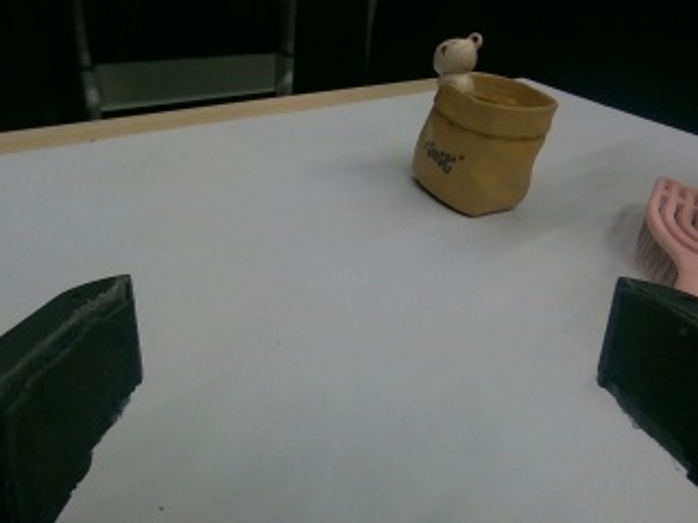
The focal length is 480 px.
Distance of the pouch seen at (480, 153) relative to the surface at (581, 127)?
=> 295 mm
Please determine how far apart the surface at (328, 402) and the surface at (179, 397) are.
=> Just about 59 mm.
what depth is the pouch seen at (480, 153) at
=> Close to 305 mm.
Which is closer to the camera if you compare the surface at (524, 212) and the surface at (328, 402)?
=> Closer: the surface at (328, 402)
